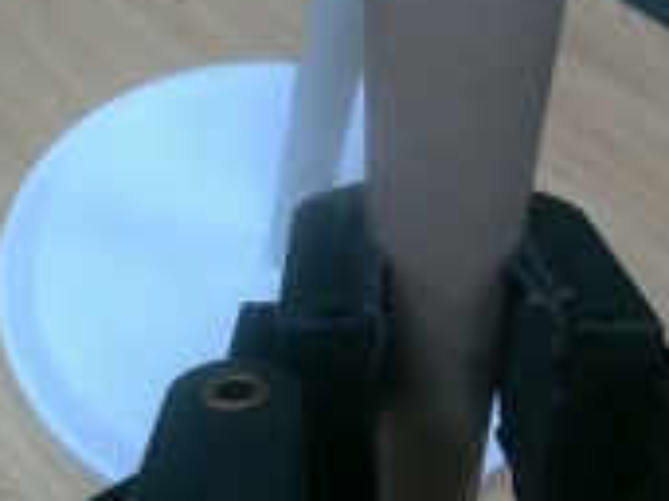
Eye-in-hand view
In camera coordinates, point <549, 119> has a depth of 40 cm.
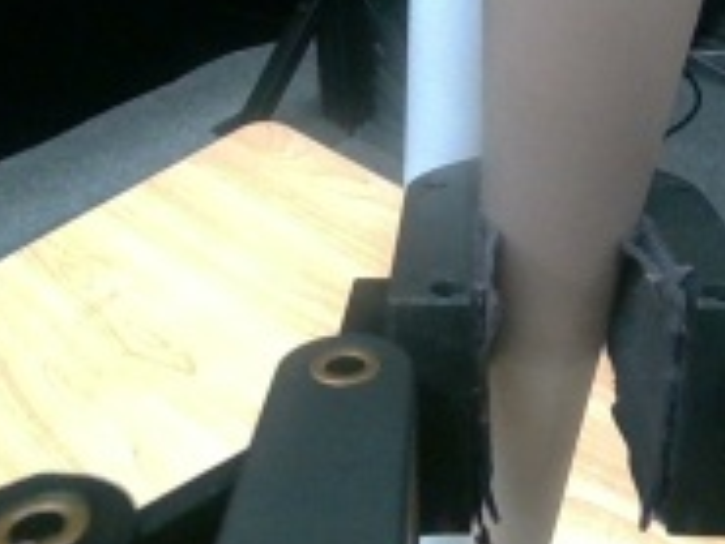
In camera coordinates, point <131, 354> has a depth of 50 cm.
